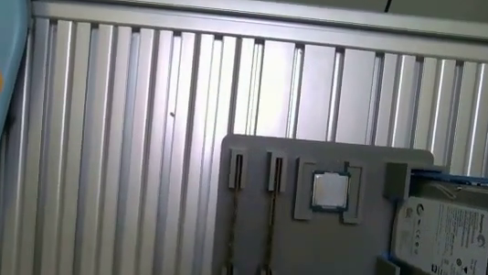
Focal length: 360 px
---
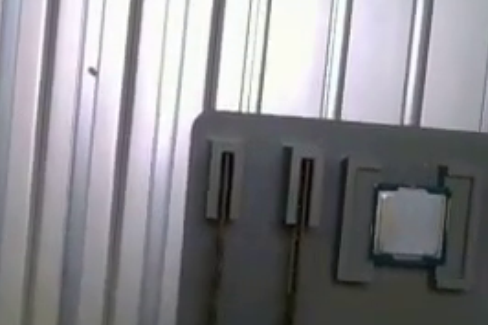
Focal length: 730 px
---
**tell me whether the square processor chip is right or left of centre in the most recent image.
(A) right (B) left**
A

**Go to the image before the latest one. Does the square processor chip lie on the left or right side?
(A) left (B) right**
B

